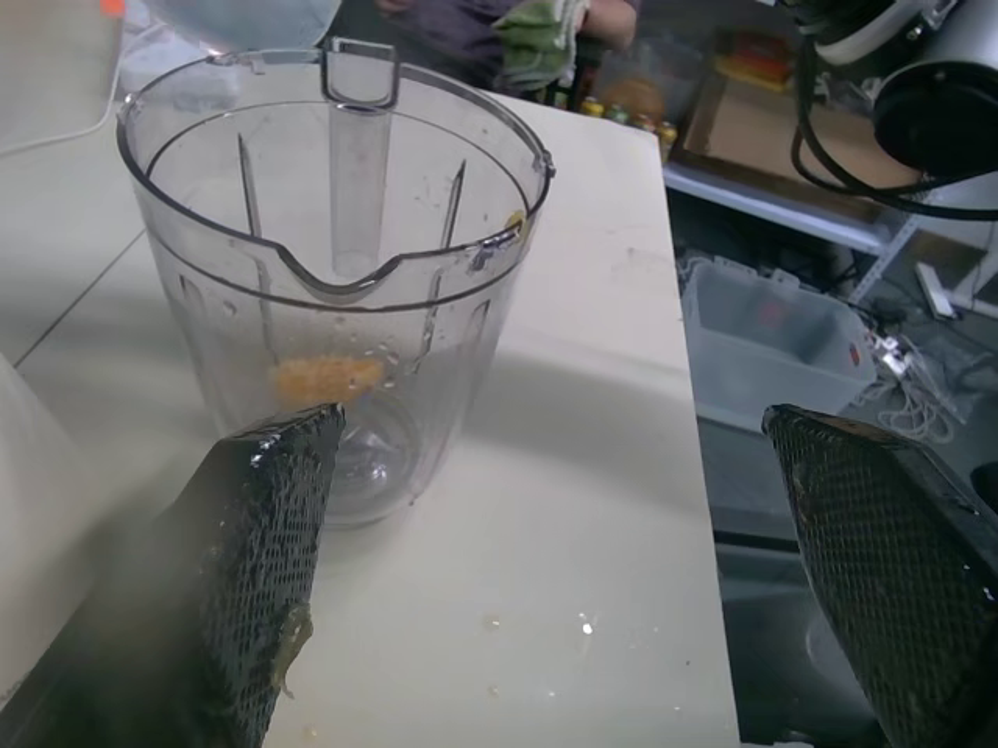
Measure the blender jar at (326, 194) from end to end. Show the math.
Physical size ~ 14.8 cm
Endpoints: (216, 422), (394, 56)
Size in pixels = sqrt((394 - 216)**2 + (422 - 56)**2) = 407 px
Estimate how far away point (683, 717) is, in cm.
26.0
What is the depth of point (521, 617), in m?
0.275
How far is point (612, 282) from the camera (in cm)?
47.3
